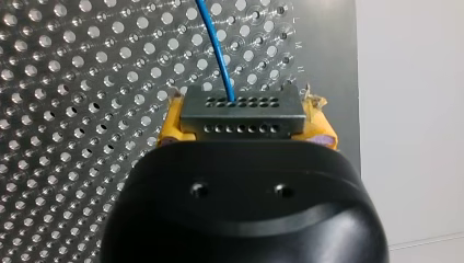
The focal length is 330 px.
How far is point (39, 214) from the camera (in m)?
0.325
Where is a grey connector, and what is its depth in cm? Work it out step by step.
Pixel: (243, 103)
Endpoints: (181, 111), (303, 111)
Size in the image = 303 - 181 = 122 px
True size: about 4.8 cm
Distance from the camera = focal length * true size / size in the image = 330 * 4.8 / 122 = 13.0 cm
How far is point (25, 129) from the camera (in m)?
0.292
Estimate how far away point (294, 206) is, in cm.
6.8
